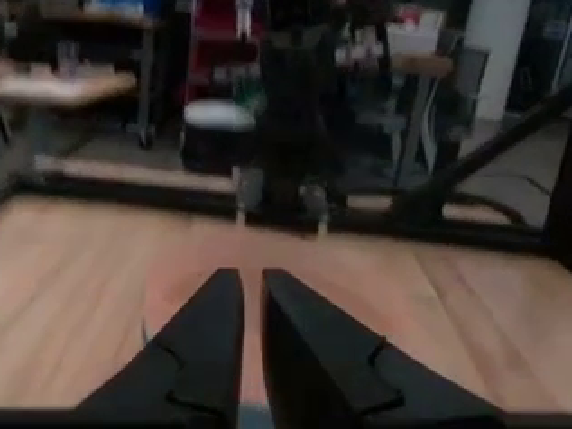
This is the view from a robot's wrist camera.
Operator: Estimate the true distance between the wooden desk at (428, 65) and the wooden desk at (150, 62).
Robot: 206.8 centimetres
